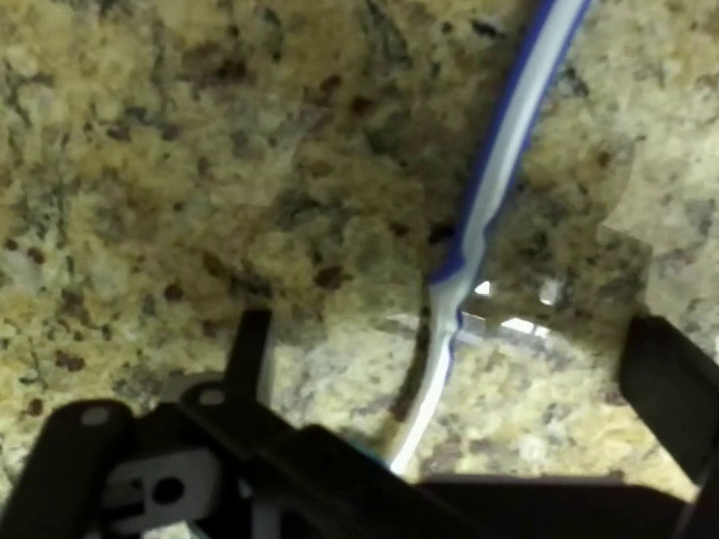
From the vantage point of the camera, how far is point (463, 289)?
6.09 inches

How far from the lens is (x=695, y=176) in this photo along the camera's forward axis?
0.497ft

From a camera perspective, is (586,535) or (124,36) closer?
(586,535)

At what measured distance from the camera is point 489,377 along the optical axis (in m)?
0.167

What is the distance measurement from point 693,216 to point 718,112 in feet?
0.079

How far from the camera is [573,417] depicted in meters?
0.172

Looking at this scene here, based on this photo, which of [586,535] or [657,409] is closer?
[586,535]

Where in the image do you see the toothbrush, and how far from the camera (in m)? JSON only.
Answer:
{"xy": [521, 107], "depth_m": 0.137}

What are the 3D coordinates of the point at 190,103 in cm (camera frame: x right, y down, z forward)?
(-3.7, -3.7, 14.1)

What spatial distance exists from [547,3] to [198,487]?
11.7 centimetres

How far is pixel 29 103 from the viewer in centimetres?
13.9

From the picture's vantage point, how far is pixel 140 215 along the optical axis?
0.148 metres

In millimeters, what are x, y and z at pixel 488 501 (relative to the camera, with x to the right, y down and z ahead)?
(18, 33, 92)

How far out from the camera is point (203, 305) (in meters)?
0.156

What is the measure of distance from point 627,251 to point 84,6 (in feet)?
0.441

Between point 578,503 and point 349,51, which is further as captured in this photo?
point 349,51

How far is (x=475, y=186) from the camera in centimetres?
14.5

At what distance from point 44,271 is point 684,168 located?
5.96 inches
